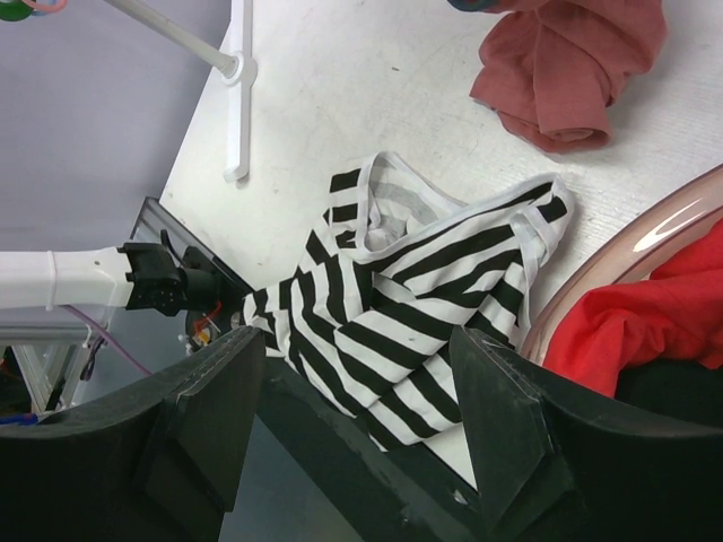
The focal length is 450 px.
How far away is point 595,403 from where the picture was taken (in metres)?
0.077

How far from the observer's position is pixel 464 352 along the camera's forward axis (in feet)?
0.421

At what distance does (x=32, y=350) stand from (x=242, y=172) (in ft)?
2.777

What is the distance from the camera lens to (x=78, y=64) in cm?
67.1

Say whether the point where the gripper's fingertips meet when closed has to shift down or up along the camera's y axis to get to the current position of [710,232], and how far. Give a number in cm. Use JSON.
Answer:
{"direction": "up", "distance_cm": 4.2}

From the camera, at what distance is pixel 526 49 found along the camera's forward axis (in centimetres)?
40.8

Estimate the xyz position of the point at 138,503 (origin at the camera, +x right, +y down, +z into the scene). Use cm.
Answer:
(-3.3, 3.4, 6.5)

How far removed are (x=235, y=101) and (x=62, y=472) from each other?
2.353 feet

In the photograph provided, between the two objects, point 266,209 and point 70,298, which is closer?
point 70,298

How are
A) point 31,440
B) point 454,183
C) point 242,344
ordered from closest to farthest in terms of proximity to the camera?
1. point 31,440
2. point 242,344
3. point 454,183

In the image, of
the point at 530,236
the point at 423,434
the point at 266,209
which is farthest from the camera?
the point at 266,209

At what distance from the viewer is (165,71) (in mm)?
757

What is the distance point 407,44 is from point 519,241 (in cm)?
29.4

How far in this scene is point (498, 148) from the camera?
17.66 inches

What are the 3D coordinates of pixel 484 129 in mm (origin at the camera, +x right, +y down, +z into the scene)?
(130, -146, 460)

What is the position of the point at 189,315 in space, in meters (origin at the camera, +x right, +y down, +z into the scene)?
(-0.273, 0.074, 0.712)

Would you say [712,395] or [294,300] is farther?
[294,300]

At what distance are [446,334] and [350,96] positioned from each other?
0.342 metres

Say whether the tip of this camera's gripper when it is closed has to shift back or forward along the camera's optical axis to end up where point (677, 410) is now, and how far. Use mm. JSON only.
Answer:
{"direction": "forward", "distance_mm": 121}

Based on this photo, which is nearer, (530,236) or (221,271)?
(530,236)

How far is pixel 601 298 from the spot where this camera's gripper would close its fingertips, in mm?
214

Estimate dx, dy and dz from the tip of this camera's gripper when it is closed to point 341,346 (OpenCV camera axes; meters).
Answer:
(-0.015, 0.059, 0.302)

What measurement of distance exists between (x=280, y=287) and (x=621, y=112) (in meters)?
0.411

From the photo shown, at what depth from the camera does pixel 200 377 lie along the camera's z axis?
9.3cm

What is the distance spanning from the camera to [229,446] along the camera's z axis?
0.108 m

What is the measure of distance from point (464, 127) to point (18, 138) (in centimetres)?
66.5

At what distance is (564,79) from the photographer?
35.4cm
